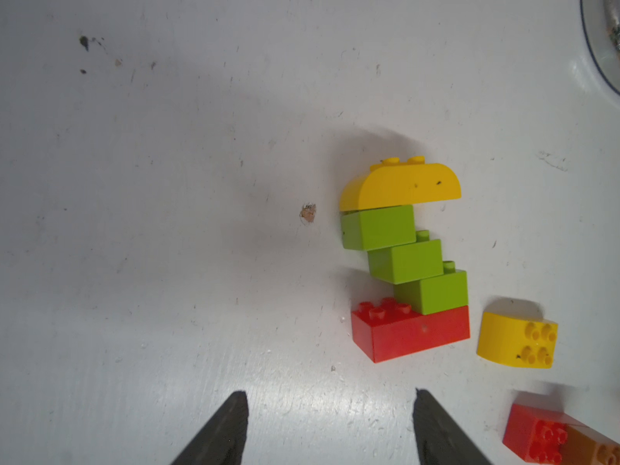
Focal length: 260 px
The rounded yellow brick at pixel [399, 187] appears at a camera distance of 14 cm.
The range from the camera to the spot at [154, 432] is 14 cm.
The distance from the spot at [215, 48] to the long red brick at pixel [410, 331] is 18 cm.
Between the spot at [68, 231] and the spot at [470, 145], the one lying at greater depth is the spot at [470, 145].
